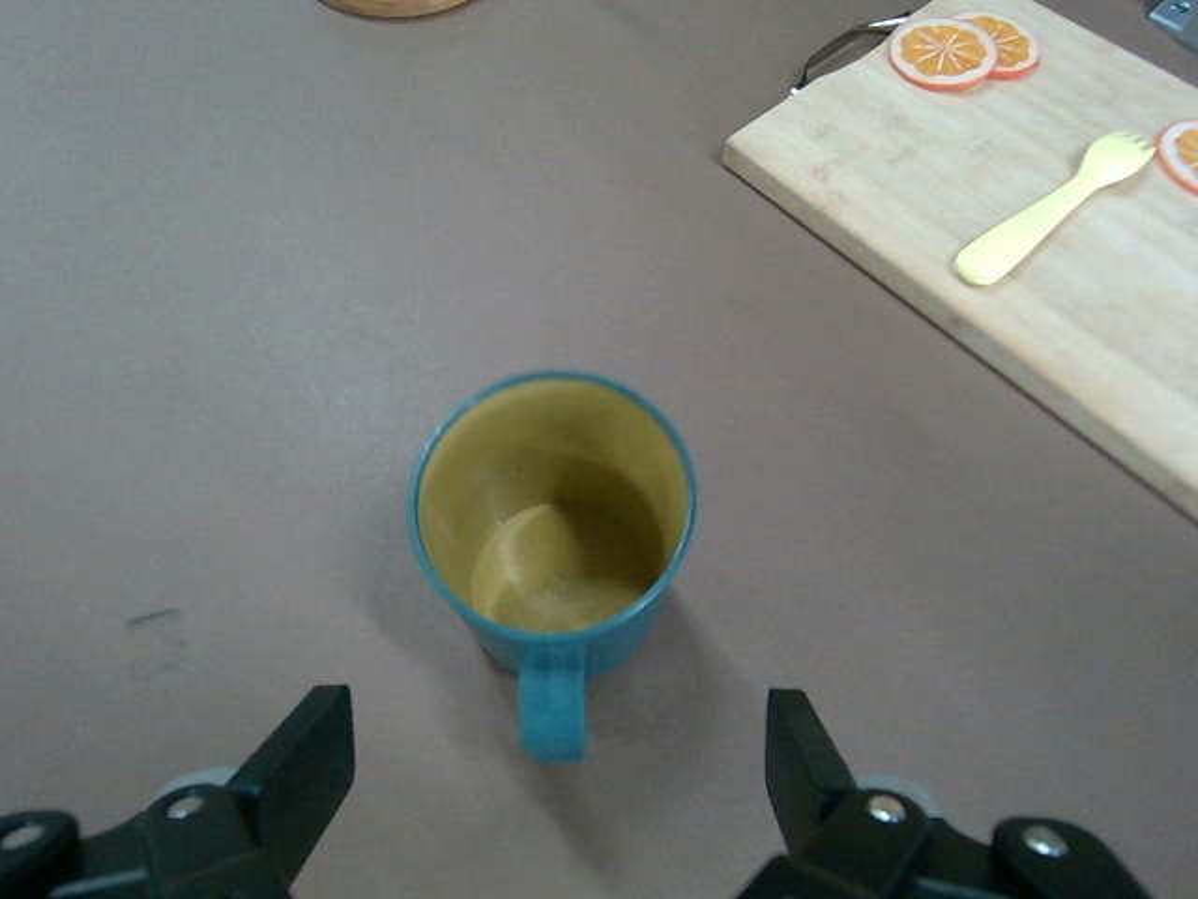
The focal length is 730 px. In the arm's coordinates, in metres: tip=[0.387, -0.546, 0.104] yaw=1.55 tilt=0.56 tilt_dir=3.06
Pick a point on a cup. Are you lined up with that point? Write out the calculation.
Cup: at (551, 504)
Where the gripper would land: (562, 746)
Offset right in the image ≈ -0.007 m
Offset up in the image ≈ 0.102 m
Image right, in the arm's axes = (cos(yaw), sin(yaw)) = (cos(1.55), sin(1.55)) = (0.021, 1.000)
Image up, in the arm's axes = (-sin(yaw), cos(yaw)) = (-1.000, 0.021)
Move = offset right · image right + offset up · image up = -0.007 · (0.021, 1.000) + 0.102 · (-1.000, 0.021) = (-0.102, -0.005) m
Goal = tip + move = (0.387, -0.546) + (-0.102, -0.005) = (0.285, -0.551) m
Length of the move = √((-0.102)² + (-0.005)²) = 0.102 m
Lined up (within 0.02 m)? 0.102 ≥ 0.02, so no
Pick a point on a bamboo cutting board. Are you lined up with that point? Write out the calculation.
Bamboo cutting board: at (895, 169)
Where the gripper would land: (562, 746)
Offset right in the image ≈ 0.170 m
Offset up in the image ≈ 0.287 m
Image right, in the arm's axes = (cos(yaw), sin(yaw)) = (cos(1.55), sin(1.55)) = (0.021, 1.000)
Image up, in the arm's axes = (-sin(yaw), cos(yaw)) = (-1.000, 0.021)
Move = offset right · image right + offset up · image up = 0.170 · (0.021, 1.000) + 0.287 · (-1.000, 0.021) = (-0.283, 0.176) m
Goal = tip + move = (0.387, -0.546) + (-0.283, 0.176) = (0.104, -0.370) m
Length of the move = √((-0.283)² + 0.176²) = 0.333 m
Lined up (within 0.02 m)? 0.333 ≥ 0.02, so no
